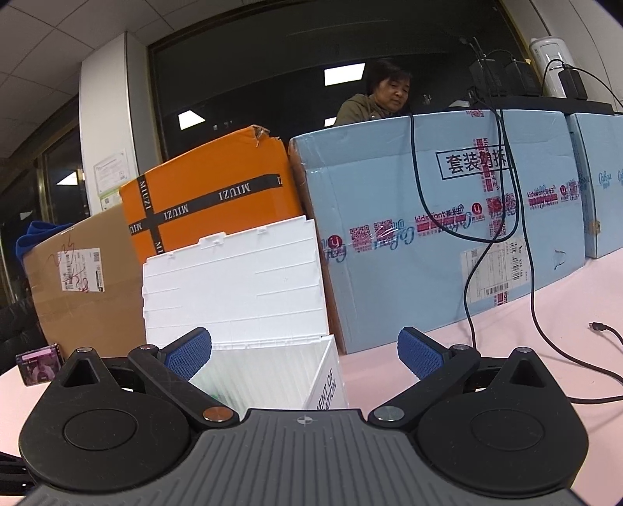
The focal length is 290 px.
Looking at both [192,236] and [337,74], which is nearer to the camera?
[192,236]

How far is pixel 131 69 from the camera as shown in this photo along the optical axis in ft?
4.944

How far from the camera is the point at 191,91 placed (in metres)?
2.464

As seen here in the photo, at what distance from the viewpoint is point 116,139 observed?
60.79 inches

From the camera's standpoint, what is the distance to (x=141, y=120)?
166.5 centimetres

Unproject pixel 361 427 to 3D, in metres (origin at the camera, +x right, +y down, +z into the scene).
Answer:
(0.012, 0.033, 0.050)

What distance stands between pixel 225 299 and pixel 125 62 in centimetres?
223.3

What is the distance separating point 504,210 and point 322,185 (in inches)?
9.84

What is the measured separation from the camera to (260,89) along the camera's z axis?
2843 mm

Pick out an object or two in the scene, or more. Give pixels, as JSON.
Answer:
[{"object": "phone", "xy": [38, 368]}]

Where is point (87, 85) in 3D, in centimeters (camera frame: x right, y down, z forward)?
(-164.2, -134.9, 146.2)

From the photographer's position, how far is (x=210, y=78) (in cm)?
242.9

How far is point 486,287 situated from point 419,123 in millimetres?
236

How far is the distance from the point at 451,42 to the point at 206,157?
3.977m

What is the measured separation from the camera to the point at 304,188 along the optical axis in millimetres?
329

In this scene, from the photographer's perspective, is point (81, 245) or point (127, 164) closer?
point (81, 245)

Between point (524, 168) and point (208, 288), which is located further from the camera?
point (524, 168)

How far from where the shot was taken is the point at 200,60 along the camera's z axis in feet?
7.061
